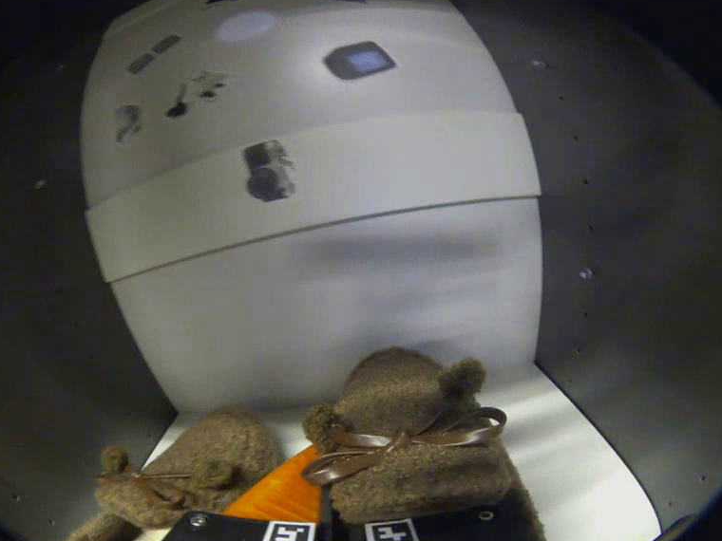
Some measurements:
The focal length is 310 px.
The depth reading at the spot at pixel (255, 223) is 19.0 cm.
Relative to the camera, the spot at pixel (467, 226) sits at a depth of 19.4 cm.
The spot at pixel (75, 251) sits 16.2 cm from the camera.
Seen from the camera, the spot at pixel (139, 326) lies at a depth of 20.4 cm.
